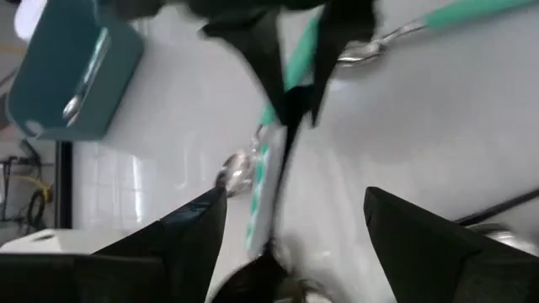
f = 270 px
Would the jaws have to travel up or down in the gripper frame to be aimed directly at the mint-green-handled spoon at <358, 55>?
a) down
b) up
b

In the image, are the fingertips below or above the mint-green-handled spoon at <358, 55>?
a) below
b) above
a

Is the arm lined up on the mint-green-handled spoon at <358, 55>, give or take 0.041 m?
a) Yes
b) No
b

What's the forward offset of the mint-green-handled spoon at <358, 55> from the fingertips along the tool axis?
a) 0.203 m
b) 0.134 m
b

